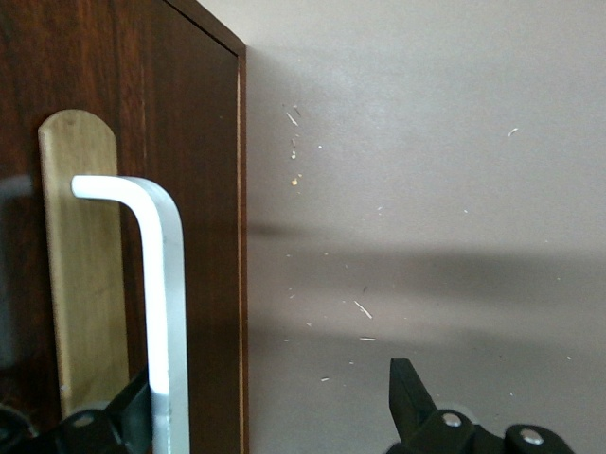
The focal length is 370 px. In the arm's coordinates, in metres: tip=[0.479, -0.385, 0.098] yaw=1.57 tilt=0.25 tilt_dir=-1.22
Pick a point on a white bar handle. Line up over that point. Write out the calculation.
White bar handle: at (150, 202)
Going straight down, the gripper lands at: (326, 291)
Offset right in the picture ~ -0.028 m
Offset up in the picture ~ 0.080 m
Picture right, in the arm's axes = (cos(yaw), sin(yaw)) = (cos(1.57), sin(1.57)) = (0.001, 1.000)
Picture up, in the arm's axes = (-sin(yaw), cos(yaw)) = (-1.000, 0.001)
Move = offset right * picture right + offset up * picture up = -0.028 * (0.001, 1.000) + 0.080 * (-1.000, 0.001) = (-0.080, -0.028) m
Goal = tip + move = (0.479, -0.385) + (-0.080, -0.028) = (0.399, -0.413) m
Length of the move = sqrt((-0.080)**2 + (-0.028)**2) = 0.085 m
Lined up before the move (within 0.02 m)? 0.085 >= 0.02, so no
